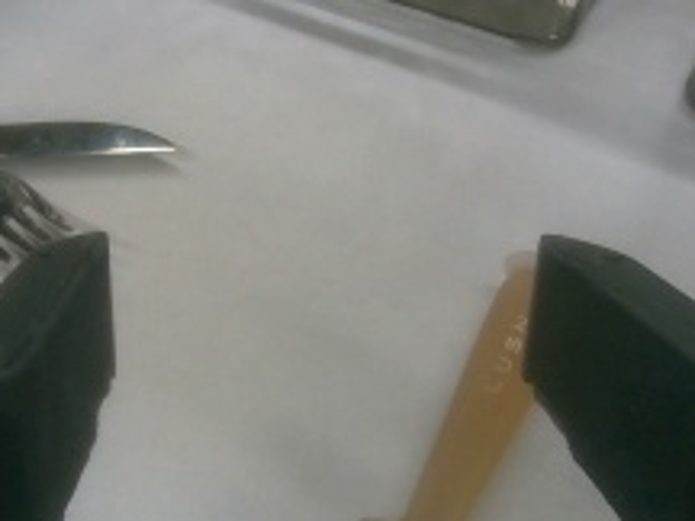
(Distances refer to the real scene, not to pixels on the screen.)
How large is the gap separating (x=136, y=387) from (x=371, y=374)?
2.39 inches

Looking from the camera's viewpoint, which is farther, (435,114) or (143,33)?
(143,33)

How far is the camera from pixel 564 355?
95 mm

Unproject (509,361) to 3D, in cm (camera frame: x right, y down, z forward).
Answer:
(3.5, 2.2, 16.0)

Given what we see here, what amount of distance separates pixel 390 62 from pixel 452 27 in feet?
0.08

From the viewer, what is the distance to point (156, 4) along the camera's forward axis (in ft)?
0.84

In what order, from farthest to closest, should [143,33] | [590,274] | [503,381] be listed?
1. [143,33]
2. [503,381]
3. [590,274]

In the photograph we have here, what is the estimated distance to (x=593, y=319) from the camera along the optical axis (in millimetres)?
88

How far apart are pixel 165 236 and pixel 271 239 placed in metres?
0.03

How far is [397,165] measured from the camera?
0.21 m

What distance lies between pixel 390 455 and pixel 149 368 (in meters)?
0.07

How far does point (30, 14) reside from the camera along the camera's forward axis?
10.23 inches

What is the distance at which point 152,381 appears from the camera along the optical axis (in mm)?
179

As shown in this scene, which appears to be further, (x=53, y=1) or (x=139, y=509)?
(x=53, y=1)

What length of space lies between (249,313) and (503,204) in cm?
7.7

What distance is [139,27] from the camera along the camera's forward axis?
0.821ft

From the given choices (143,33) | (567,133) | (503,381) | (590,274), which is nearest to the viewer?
(590,274)

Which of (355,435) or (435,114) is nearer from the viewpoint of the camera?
(355,435)

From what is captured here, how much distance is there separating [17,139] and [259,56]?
0.09 metres

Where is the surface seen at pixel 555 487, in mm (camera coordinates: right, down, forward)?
(45, 50, 162)

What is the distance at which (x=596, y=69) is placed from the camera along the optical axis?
22.3 cm

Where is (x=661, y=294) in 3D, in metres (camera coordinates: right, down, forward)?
(0.035, 0.004, 0.085)

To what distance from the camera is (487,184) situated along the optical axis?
0.20m
